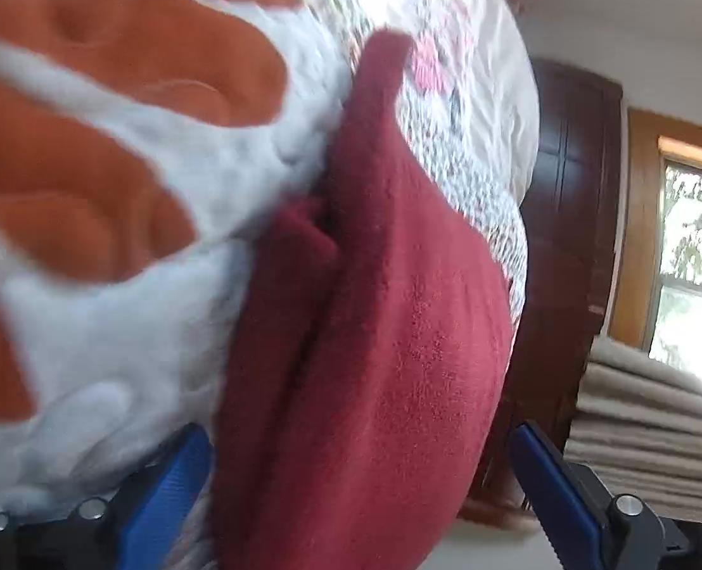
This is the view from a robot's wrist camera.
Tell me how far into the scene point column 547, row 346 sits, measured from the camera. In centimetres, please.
Around 117.2 cm
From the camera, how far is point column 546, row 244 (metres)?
Around 1.214 m
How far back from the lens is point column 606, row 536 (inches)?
Around 2.2 in
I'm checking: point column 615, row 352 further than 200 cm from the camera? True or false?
False
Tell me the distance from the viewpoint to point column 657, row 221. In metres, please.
Around 1.134 m
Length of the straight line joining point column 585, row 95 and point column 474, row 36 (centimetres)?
Around 83.8 cm
